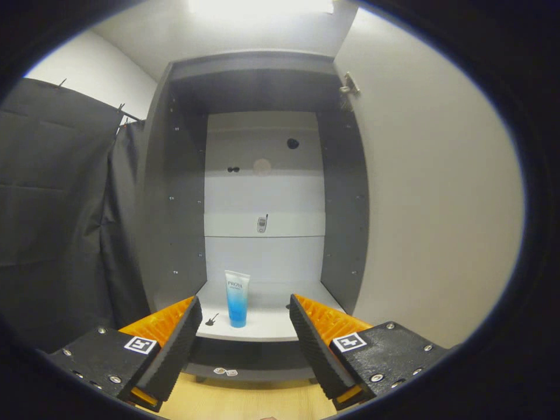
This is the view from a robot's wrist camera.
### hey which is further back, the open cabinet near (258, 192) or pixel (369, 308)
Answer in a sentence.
Of the open cabinet near (258, 192) and pixel (369, 308), the camera is farther from the open cabinet near (258, 192).

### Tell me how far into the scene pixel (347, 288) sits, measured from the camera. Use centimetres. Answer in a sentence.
As far as I can tell, pixel (347, 288) is 33.6 centimeters from the camera.

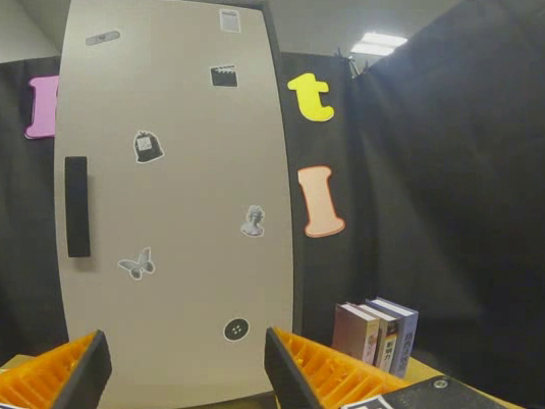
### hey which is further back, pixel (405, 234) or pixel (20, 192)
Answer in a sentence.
Of pixel (405, 234) and pixel (20, 192), the camera is farther from pixel (405, 234).

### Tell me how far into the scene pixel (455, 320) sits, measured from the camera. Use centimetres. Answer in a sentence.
As far as I can tell, pixel (455, 320) is 97.2 centimeters from the camera.

